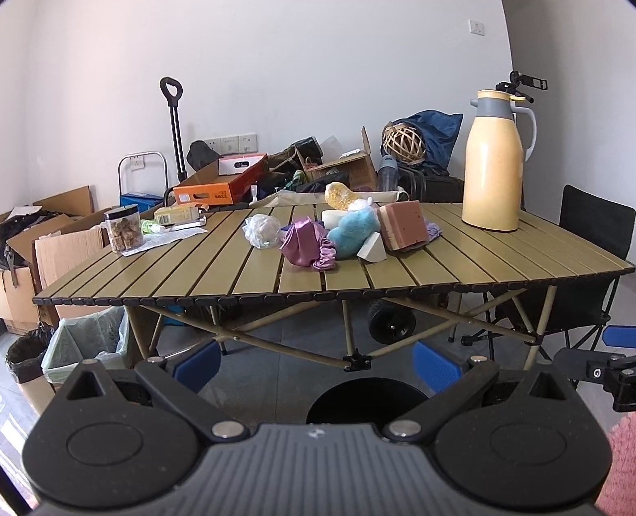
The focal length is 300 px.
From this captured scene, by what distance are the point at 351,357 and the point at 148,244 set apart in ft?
1.617

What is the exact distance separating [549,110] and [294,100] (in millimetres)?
2181

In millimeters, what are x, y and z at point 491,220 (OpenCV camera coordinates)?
(373, -83, 572)

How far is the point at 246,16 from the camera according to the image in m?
1.086

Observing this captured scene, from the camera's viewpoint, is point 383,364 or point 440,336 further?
point 440,336

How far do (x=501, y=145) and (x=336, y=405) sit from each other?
24.20 inches

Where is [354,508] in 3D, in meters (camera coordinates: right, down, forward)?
(0.006, 0.041, 0.037)

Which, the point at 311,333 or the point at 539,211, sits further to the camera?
the point at 539,211

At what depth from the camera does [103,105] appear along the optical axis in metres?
1.160

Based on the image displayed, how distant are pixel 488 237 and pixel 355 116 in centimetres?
98.8

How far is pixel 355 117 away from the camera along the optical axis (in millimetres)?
1292

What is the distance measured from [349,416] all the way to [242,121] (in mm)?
1277

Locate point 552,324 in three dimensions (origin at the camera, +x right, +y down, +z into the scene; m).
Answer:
(0.585, 0.160, 0.571)

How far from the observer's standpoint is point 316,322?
1.179 meters

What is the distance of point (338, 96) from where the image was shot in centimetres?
125.7

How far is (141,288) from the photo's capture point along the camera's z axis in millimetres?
392

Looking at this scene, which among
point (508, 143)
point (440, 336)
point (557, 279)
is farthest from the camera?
point (440, 336)

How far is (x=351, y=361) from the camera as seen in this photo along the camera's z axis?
0.497 meters

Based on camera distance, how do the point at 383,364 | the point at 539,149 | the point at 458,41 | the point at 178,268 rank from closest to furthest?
the point at 178,268 → the point at 383,364 → the point at 458,41 → the point at 539,149

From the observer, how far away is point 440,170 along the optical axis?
1171mm

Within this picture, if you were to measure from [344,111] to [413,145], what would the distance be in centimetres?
36.0

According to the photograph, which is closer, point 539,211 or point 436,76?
point 436,76

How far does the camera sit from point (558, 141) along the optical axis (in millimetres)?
1788
